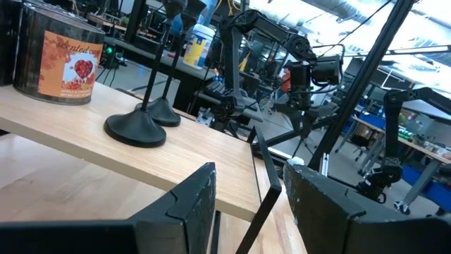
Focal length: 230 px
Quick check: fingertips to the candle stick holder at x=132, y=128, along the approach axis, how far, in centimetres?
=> 13.7 centimetres.
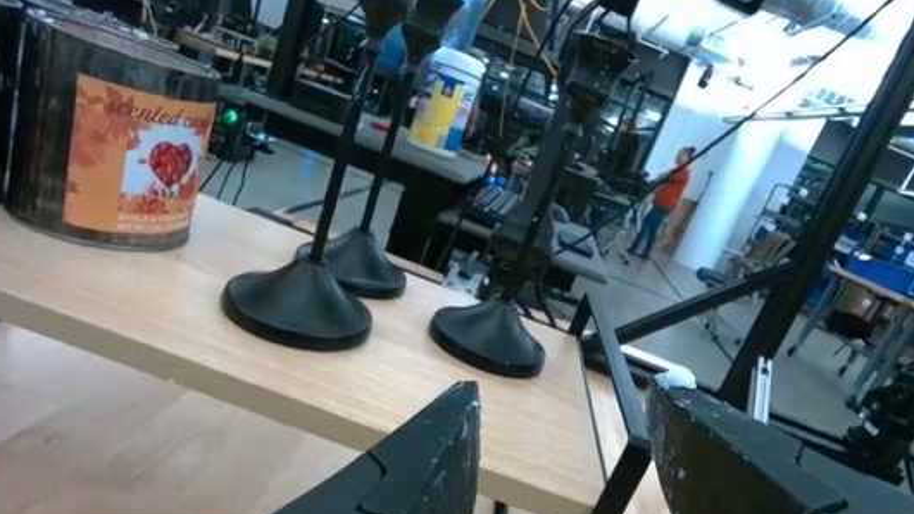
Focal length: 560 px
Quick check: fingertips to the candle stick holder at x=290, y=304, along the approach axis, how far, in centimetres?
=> 13.8 centimetres.
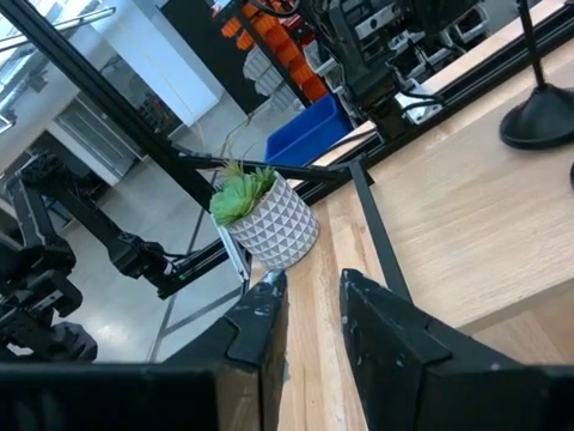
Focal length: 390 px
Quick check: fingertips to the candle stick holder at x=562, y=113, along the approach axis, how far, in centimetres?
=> 18.5 centimetres.
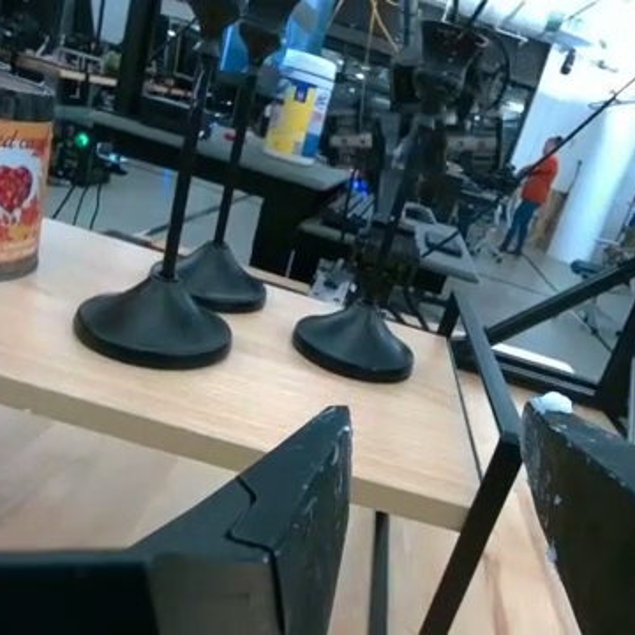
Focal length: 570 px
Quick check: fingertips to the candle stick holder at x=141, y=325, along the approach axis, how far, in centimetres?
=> 13.5 centimetres.
